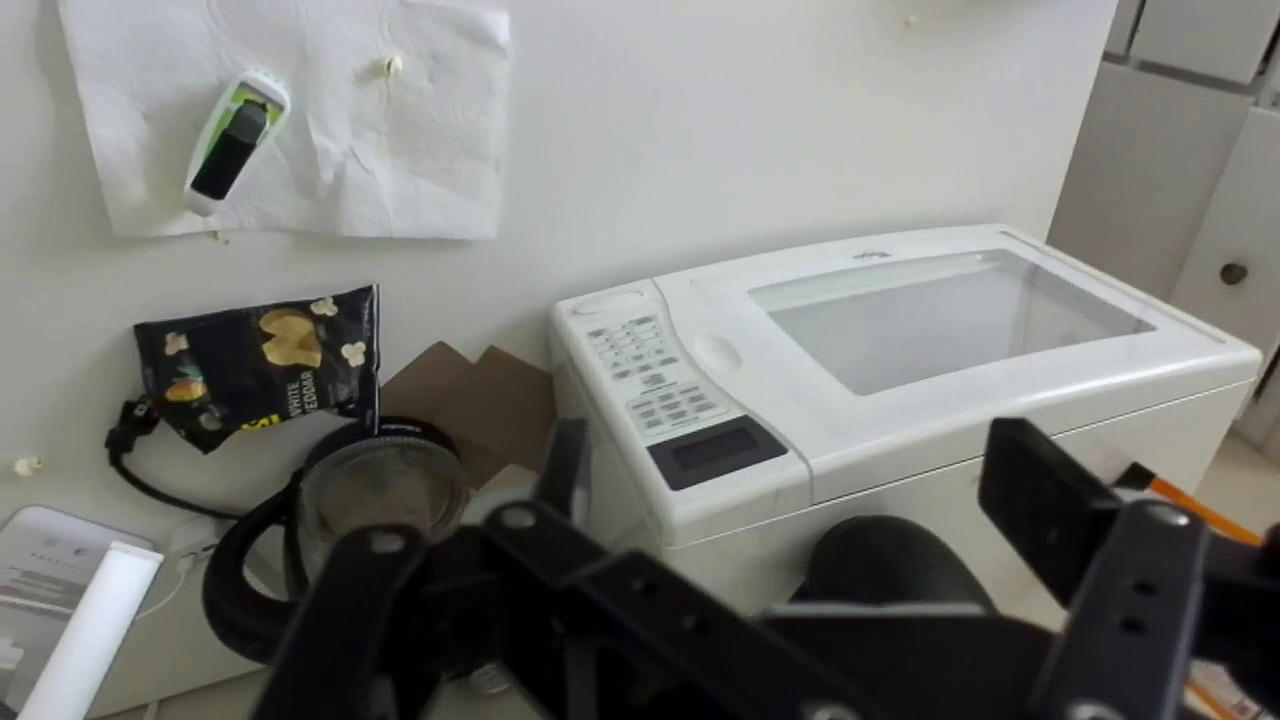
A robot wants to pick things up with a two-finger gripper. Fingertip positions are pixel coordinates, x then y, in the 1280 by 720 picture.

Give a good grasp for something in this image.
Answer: [[193, 118], [264, 165]]

